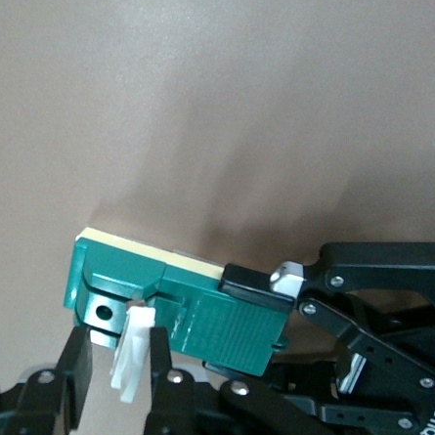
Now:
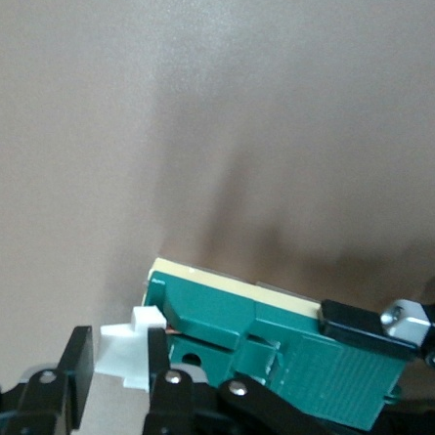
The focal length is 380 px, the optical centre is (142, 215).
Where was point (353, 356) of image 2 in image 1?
[245, 309]
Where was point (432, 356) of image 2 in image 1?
[303, 306]
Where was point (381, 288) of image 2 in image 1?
[279, 255]
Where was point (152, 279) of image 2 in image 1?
[77, 243]
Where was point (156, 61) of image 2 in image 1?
[83, 48]
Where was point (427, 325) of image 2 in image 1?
[301, 280]
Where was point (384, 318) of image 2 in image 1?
[272, 277]
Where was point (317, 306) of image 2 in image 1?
[221, 269]
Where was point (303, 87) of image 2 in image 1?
[209, 75]
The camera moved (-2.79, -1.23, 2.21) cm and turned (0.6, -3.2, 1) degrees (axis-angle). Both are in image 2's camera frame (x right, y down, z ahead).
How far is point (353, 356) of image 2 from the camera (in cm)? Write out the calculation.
In image 1: (245, 309)
Lens distortion: small
With the camera's turn undone = (245, 309) rotated by (-0.6, 3.2, -1) degrees = (270, 313)
Parallax in x = 270 - 353 = -83 px
Pixels from centre = 270 - 142 = 128 px
Depth = (focal length * move right - pixels from centre * move ahead) / parallax = (380 * (-2.79) - 128 * 2.21) / (-83) = (-1060.2 - 282.88) / (-83) = -1343.08 / (-83) = 16.2 cm
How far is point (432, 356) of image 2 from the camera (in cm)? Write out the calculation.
In image 1: (303, 306)
Lens distortion: small
With the camera's turn undone = (303, 306) rotated by (-0.6, 3.2, -1) degrees = (331, 310)
Parallax in x = 331 - 432 = -101 px
Pixels from centre = 331 - 142 = 189 px
Depth = (focal length * move right - pixels from centre * move ahead) / parallax = (380 * (-2.79) - 189 * 2.21) / (-101) = (-1060.2 - 417.69) / (-101) = -1477.89 / (-101) = 14.6 cm
